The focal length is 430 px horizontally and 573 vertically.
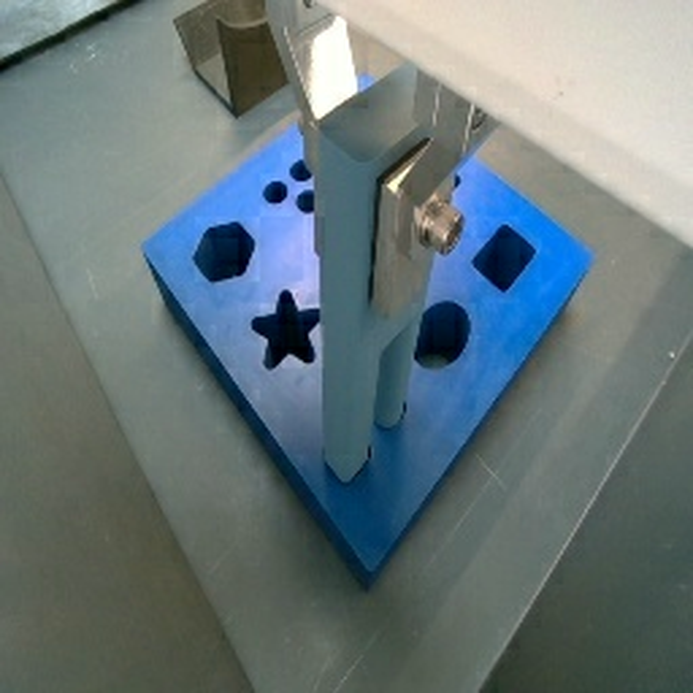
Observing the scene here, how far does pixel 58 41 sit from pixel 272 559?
518 millimetres

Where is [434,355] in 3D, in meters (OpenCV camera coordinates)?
(0.071, 0.004, 0.313)

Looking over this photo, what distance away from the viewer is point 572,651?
0.204m

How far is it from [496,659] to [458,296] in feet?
0.539

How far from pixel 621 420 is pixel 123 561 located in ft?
1.083

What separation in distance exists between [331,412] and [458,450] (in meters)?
0.087

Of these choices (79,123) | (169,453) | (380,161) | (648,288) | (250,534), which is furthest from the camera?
(79,123)

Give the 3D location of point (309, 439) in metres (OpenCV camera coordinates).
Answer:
(-0.016, 0.038, 0.241)

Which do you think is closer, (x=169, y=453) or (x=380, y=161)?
(x=380, y=161)

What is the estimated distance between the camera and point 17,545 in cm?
20.2

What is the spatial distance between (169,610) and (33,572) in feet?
0.219

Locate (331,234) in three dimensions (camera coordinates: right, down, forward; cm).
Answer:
(-0.2, -2.8, 13.6)

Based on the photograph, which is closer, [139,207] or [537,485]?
[537,485]

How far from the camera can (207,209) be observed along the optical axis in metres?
0.313

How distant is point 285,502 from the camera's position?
0.276 m

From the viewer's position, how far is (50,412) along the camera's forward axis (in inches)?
10.31

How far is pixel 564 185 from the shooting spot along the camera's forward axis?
15.52 inches

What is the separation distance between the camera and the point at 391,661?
239 mm

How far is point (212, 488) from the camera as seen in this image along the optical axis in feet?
0.917

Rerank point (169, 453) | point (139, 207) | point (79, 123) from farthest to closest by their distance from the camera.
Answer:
1. point (79, 123)
2. point (139, 207)
3. point (169, 453)

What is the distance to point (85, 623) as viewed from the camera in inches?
7.84

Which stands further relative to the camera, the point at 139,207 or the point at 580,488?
the point at 139,207

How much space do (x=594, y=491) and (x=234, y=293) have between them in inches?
10.17
